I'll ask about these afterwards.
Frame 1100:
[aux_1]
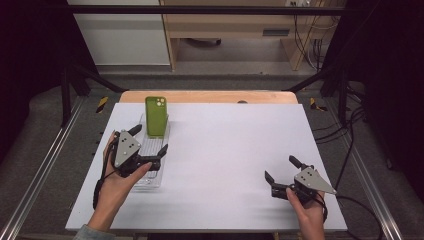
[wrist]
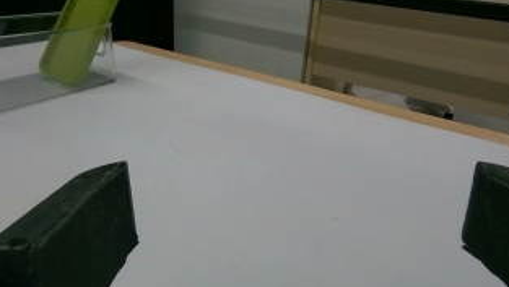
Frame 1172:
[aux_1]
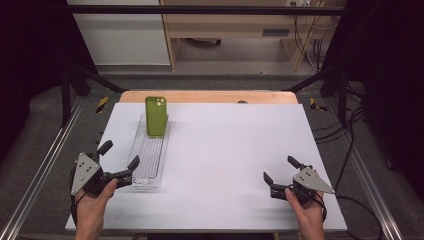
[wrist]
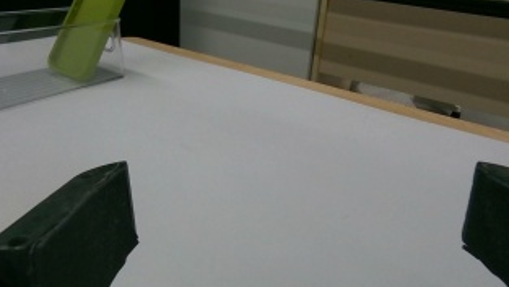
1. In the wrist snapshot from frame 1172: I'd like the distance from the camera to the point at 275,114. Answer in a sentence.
Relative to the camera, the point at 275,114 sits at a depth of 391 mm.
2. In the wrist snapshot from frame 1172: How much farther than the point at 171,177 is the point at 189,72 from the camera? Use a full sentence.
The depth of the point at 189,72 minus the depth of the point at 171,177 comes out to 229 mm.
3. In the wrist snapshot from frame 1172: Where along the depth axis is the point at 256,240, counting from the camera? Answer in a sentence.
From the lens, the point at 256,240 is about 220 mm away.
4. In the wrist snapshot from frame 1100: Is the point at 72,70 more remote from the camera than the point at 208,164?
Yes
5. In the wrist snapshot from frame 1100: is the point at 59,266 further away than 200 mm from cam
No
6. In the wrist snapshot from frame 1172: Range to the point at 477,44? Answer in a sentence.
Along the camera's viewing axis, the point at 477,44 is 1200 mm out.
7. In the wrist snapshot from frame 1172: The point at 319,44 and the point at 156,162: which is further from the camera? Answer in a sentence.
Of the pair the point at 319,44 and the point at 156,162, the one farther out is the point at 319,44.
